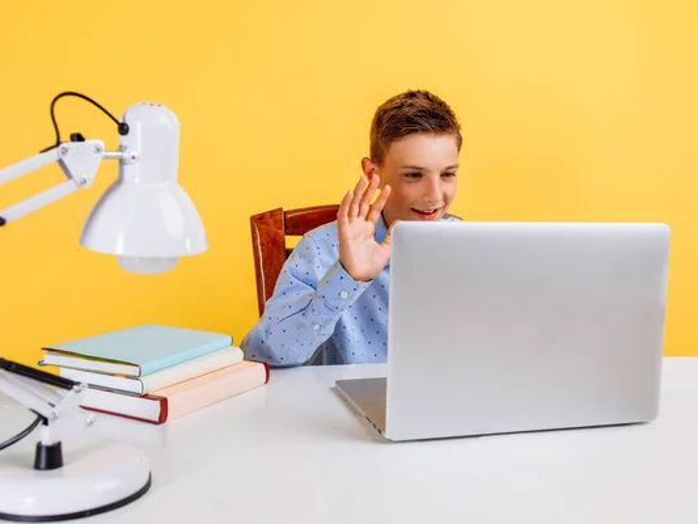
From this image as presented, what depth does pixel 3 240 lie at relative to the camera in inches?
79.5

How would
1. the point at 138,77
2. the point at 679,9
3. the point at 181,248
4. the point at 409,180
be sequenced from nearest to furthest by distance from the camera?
the point at 181,248 → the point at 409,180 → the point at 138,77 → the point at 679,9

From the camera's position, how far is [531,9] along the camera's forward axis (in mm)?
2339

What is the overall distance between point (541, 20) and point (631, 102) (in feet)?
1.25

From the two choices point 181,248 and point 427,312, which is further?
point 427,312

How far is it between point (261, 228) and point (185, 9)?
2.66 feet

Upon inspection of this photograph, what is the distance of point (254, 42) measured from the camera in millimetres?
2124

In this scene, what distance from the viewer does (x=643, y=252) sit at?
93cm

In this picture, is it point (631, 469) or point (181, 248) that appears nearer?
point (181, 248)

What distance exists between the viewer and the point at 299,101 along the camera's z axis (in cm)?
217

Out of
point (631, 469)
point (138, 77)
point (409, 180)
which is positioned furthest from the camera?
point (138, 77)

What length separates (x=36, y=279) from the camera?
2.06m

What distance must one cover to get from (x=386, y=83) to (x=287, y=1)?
34cm

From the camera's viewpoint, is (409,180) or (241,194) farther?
(241,194)

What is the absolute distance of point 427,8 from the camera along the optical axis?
2.26 metres

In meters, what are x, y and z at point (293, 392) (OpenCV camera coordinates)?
(-0.08, 0.18, 1.11)

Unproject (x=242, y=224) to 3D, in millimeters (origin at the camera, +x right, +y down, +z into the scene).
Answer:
(-285, -100, 2172)

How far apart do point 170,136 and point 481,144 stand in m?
1.75

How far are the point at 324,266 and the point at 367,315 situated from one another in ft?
0.49

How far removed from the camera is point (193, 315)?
86.1 inches

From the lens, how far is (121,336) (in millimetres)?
1119

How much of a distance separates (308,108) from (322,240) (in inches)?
30.3

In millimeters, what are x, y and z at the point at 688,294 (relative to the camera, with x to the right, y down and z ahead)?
(1063, 101, 2515)
